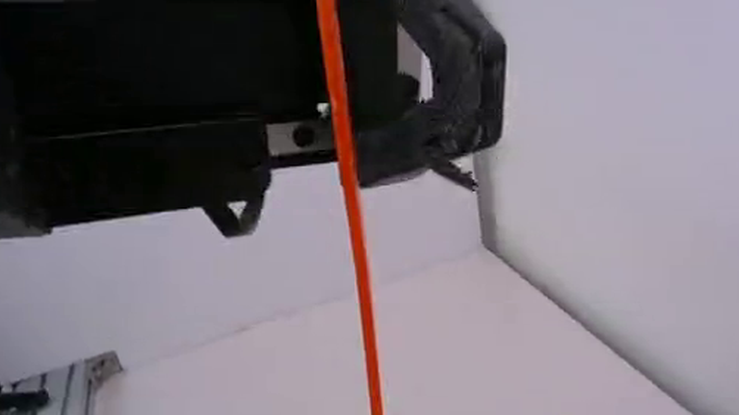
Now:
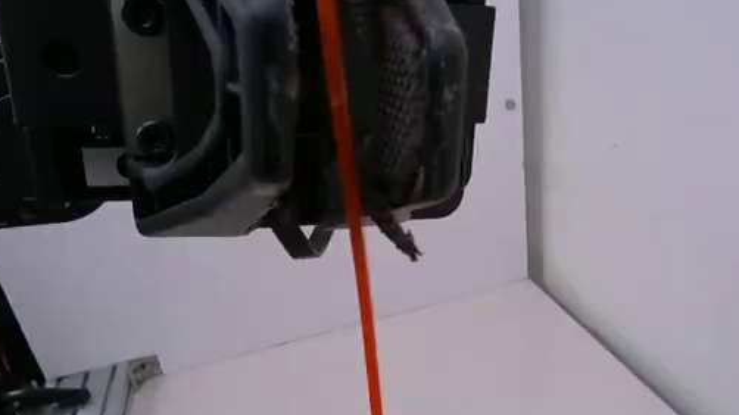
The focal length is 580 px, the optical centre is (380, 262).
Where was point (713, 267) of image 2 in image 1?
[652, 219]
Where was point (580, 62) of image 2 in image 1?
[516, 28]
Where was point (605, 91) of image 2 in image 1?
[542, 55]
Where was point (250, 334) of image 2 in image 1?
[210, 322]
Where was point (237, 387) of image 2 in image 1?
[200, 376]
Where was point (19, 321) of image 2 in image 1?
out of view
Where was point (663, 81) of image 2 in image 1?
[594, 41]
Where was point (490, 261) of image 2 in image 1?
[444, 231]
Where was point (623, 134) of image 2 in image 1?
[561, 96]
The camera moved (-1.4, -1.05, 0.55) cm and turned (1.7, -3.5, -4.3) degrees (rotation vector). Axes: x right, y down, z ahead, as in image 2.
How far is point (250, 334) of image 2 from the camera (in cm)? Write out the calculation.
Match in image 1: (210, 322)
Lens distortion: small
With the camera's turn undone = (210, 322) rotated by (-1.7, 3.5, 4.3) degrees = (243, 327)
Disparity in x = 243 - 250 = -7 px, too small to triangulate
Depth by eye ≈ 88.4 cm
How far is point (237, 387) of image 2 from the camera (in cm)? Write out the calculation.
Match in image 1: (200, 376)
Lens distortion: small
With the camera's turn undone = (200, 376) rotated by (-1.7, 3.5, 4.3) degrees = (229, 379)
Disparity in x = 229 - 237 = -8 px, too small to triangulate
Depth by eye ≈ 82.0 cm
